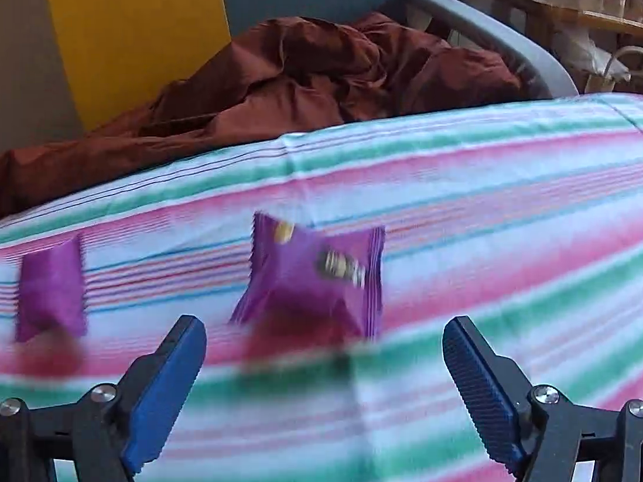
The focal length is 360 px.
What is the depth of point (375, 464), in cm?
11.3
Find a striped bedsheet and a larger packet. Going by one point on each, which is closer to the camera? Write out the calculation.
Striped bedsheet: pixel (501, 233), depth: about 18.1 cm
Larger packet: pixel (314, 274), depth: about 14.2 cm
Comparison: 14.2 < 18.1
Answer: larger packet
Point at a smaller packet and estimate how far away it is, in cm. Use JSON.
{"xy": [50, 286], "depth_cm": 14.3}
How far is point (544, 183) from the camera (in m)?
0.20
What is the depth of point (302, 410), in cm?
13.0
